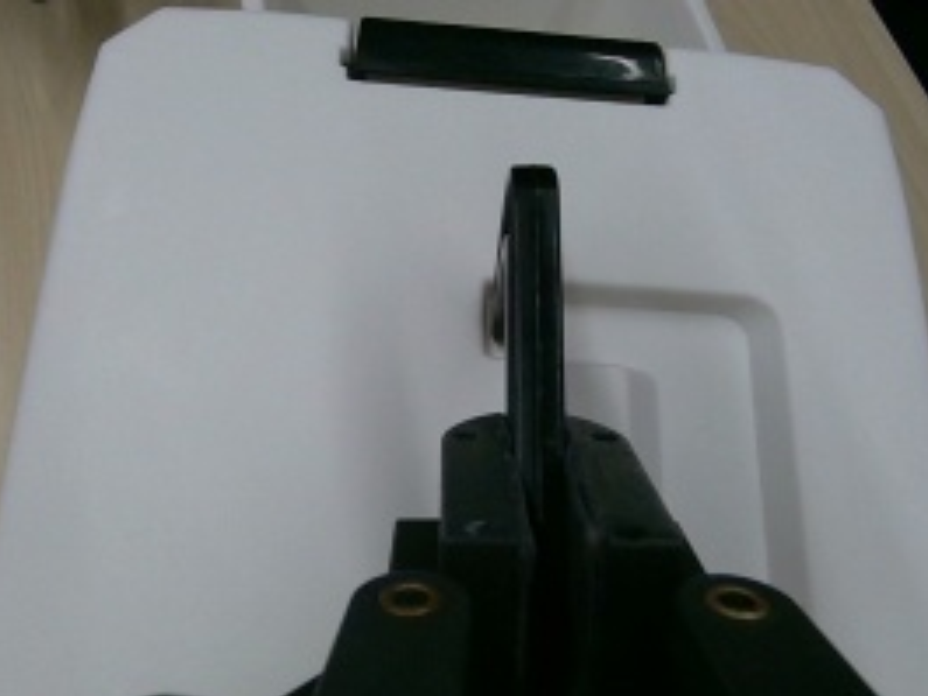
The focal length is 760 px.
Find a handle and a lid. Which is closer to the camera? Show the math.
Handle: pixel (509, 61), depth ≈ 15.7 cm
Lid: pixel (236, 351), depth ≈ 13.0 cm
Compare the depths: 13.0 < 15.7
Closer: lid
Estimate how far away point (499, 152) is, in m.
0.156
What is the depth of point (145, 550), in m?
0.114
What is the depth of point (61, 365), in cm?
12.5
